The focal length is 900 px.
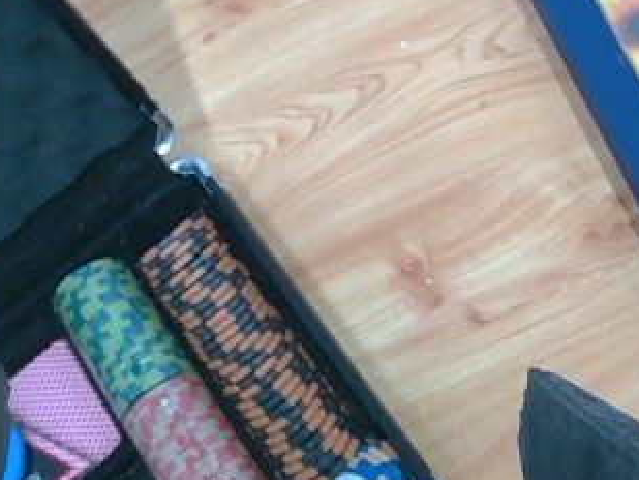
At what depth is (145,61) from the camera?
0.477 metres

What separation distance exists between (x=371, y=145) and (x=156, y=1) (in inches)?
6.01

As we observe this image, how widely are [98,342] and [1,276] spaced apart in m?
0.067

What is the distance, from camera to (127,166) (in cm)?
41.0

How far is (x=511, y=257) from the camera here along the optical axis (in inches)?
15.58

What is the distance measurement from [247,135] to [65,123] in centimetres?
9.3

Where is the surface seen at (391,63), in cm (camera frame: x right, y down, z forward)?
(3.4, -8.5, 43.9)

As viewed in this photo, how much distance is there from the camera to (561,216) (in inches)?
15.59

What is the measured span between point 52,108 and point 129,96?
3.4 centimetres

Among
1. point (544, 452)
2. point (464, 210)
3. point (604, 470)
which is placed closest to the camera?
point (604, 470)

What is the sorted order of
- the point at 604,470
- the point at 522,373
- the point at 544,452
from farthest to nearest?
the point at 522,373
the point at 544,452
the point at 604,470

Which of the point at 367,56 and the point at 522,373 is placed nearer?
the point at 522,373

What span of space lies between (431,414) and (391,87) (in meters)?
0.157

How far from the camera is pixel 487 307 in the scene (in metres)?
0.392

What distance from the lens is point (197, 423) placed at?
36.5cm

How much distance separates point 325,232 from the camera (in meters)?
0.422

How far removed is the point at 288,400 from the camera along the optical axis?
1.185ft

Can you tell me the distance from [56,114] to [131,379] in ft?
0.400

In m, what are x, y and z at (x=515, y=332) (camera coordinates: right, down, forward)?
(0.083, 0.040, 0.386)

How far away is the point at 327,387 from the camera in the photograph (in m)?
0.369

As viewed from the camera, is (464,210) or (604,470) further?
(464,210)

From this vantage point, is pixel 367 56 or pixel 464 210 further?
pixel 367 56

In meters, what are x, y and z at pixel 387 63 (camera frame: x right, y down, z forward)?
(0.032, -0.085, 0.440)
